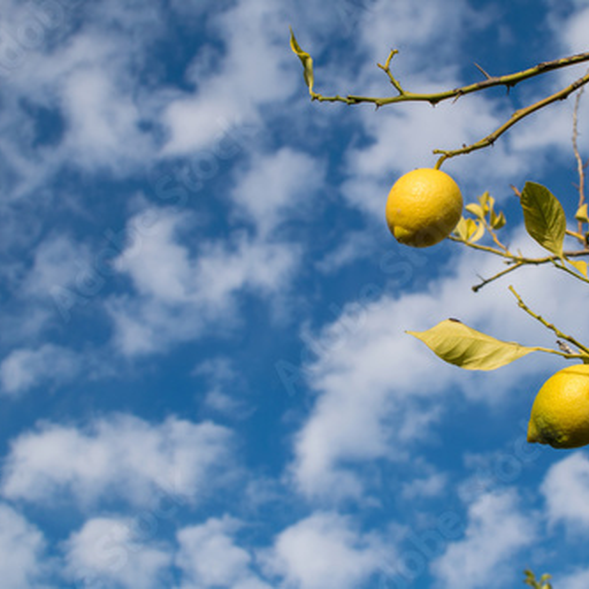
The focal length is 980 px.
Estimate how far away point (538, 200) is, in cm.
75.0
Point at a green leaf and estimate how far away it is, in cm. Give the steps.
Position in the image: (469, 345)
Edges: (407, 331), (535, 351)
Size in the image = √((535 − 407)² + (351 − 331)²) = 130 px
Actual size ≈ 9.6 cm
Distance from the camera = focal length × actual size / size in the image = 980 × 9.6 / 130 = 72.4 cm
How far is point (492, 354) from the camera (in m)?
0.734
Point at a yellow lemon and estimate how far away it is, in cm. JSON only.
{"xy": [573, 407], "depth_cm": 72.9}
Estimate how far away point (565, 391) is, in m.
0.735
